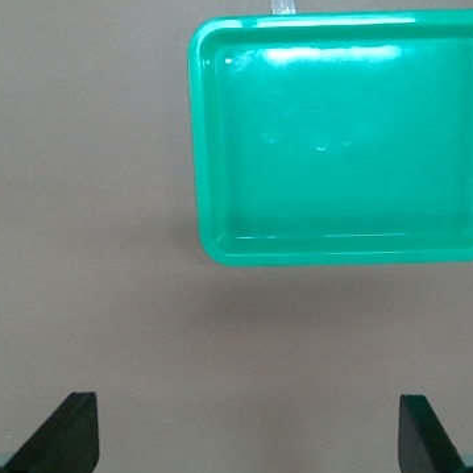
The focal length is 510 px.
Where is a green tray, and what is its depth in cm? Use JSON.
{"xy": [351, 135], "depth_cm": 56.4}
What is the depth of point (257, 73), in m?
0.551
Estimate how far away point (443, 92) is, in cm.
55.3
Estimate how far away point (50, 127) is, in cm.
56.8
